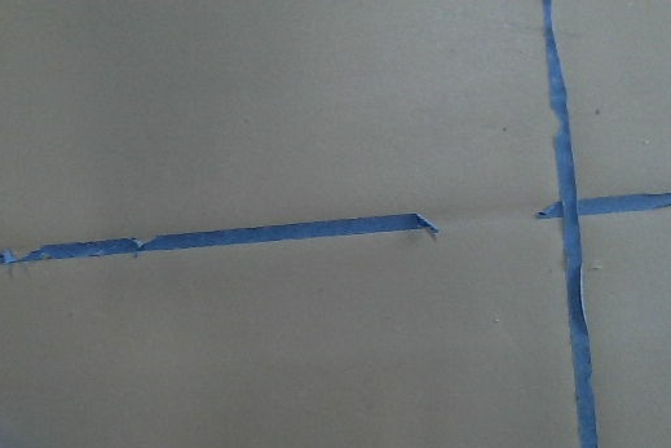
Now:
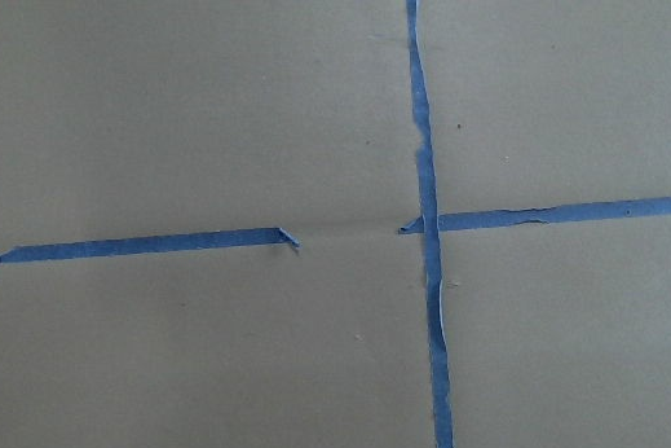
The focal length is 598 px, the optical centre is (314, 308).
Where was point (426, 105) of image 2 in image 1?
[562, 92]
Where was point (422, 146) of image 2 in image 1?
[559, 132]
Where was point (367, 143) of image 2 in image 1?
[504, 129]
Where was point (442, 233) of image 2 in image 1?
[582, 217]
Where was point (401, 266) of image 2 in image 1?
[540, 250]
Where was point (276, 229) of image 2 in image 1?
[413, 215]
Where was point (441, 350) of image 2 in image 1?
[582, 333]
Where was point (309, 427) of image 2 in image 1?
[450, 410]
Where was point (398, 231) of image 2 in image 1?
[537, 215]
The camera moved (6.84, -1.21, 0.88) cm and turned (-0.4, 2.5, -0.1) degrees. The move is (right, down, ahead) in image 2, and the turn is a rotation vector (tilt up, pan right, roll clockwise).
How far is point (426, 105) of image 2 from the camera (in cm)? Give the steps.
Same point in image 1: (562, 92)
Lens distortion: small
Corrected for the turn = (562, 92) rotated by (0.4, -2.5, 0.1) degrees = (533, 91)
Parallax in x = 533 − 426 = 107 px
Pixels from centre = 533 − 314 = 219 px
Depth = (focal length × move right − pixels from centre × move ahead) ÷ parallax = (598 × 6.84 − 219 × 0.88) ÷ 107 = (4090.32 − 192.72) ÷ 107 = 3897.6 ÷ 107 = 36.4 cm
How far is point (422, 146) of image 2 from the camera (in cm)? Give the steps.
Same point in image 1: (559, 132)
Lens distortion: small
Corrected for the turn = (559, 132) rotated by (0.4, -2.5, 0.1) degrees = (530, 131)
Parallax in x = 530 − 422 = 108 px
Pixels from centre = 530 − 314 = 216 px
Depth = (focal length × move right − pixels from centre × move ahead) ÷ parallax = (598 × 6.84 − 216 × 0.88) ÷ 108 = (4090.32 − 190.08) ÷ 108 = 3900.24 ÷ 108 = 36.1 cm
